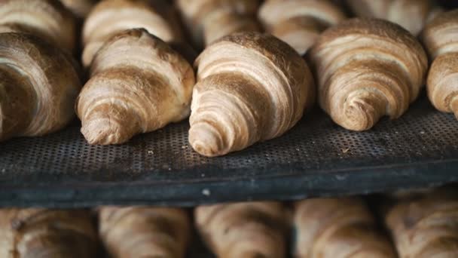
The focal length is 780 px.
The croissant located at (246, 93) — how wide is it in reality (centimetres)? Format: JSON -> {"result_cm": 7.6}
